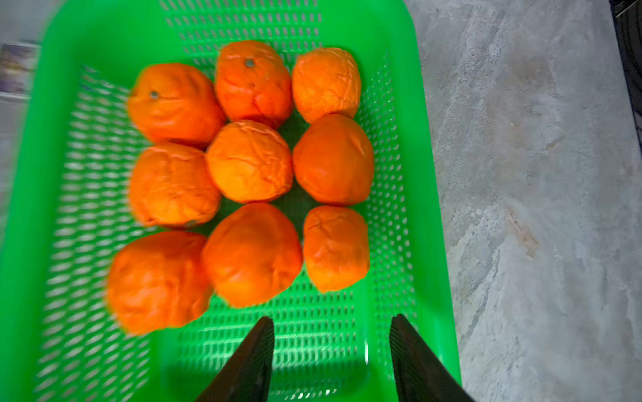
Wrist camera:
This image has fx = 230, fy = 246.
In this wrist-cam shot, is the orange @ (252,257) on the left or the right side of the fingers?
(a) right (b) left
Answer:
b
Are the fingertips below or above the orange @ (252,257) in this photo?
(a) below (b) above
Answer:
a
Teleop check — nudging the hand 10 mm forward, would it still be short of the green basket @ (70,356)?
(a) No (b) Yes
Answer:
b
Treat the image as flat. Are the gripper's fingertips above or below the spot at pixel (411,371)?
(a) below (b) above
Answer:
b
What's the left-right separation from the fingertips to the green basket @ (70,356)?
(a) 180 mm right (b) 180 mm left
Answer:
b
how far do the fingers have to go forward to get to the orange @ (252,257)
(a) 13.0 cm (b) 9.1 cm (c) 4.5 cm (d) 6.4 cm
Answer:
d
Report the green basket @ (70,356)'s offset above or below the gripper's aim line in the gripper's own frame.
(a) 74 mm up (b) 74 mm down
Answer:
b
